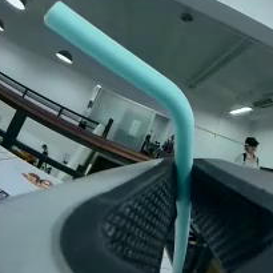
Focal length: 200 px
Operator: how about the point at [15, 140], is it farther than 2 m from the camera
Robot: no
Operator: What distance is the point at [100, 97] from the camera at (metres)? Tell me briefly.
Robot: Depth: 6.0 m.
Operator: Estimate the camera's range to the point at [67, 96]. Measure in metres. Answer in a sentence.
Robot: It's roughly 6.0 m from the lens.
Operator: How far is the point at [20, 89] from me, looking through this camera (metres)? Tell me briefly.
Robot: Depth: 6.0 m.
Operator: distance camera the point at [35, 75]
Measure in metres. Tell me briefly.
Robot: About 5.9 m from the camera.
